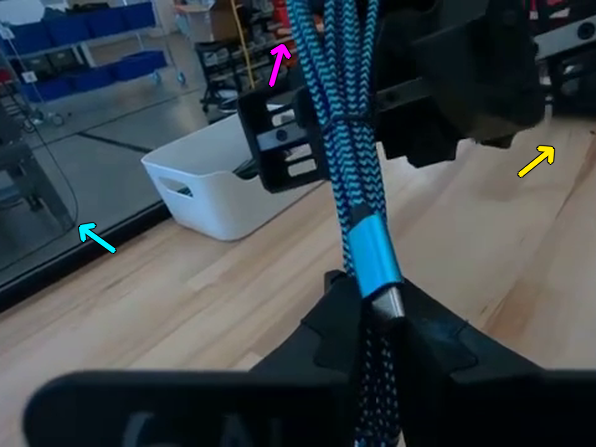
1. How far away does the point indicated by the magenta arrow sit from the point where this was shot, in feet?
About 14.3 ft
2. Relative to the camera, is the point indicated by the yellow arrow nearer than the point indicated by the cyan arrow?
Yes
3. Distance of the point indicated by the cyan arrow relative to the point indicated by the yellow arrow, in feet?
About 8.6 ft
